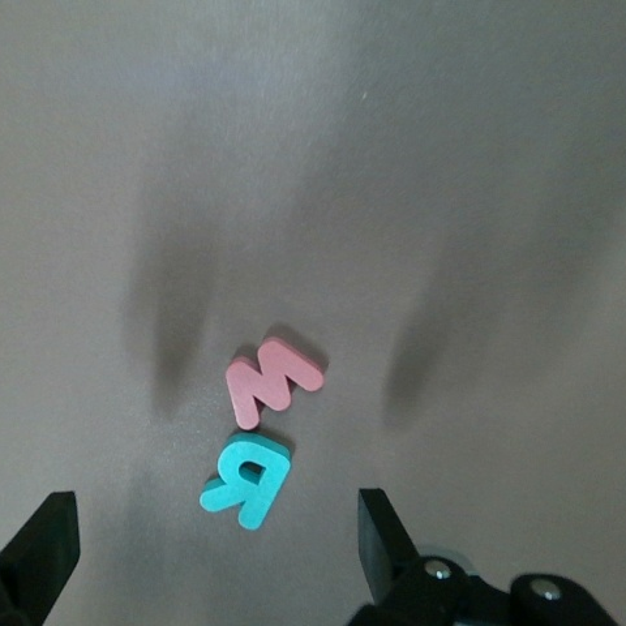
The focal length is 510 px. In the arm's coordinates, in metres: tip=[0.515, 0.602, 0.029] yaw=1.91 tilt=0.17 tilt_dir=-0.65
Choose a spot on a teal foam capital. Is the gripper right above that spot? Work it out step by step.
Teal foam capital: at (248, 480)
Where the gripper would land: (231, 462)
Error right in the image ≈ 0.007 m
Error up in the image ≈ -0.008 m
Image right, in the arm's axes = (cos(yaw), sin(yaw)) = (cos(1.91), sin(1.91)) = (-0.333, 0.943)
Image up, in the arm's axes = (-sin(yaw), cos(yaw)) = (-0.943, -0.333)
Move = error right × image right + error up × image up = 0.007 × (-0.333, 0.943) + (-0.008) × (-0.943, -0.333) = (0.005, 0.009) m
Goal = tip + move = (0.515, 0.602) + (0.005, 0.009) = (0.520, 0.611) m
Length of the move = √(0.005² + 0.009²) = 0.010 m
Lined up (within 0.02 m)? 0.010 < 0.02, so yes
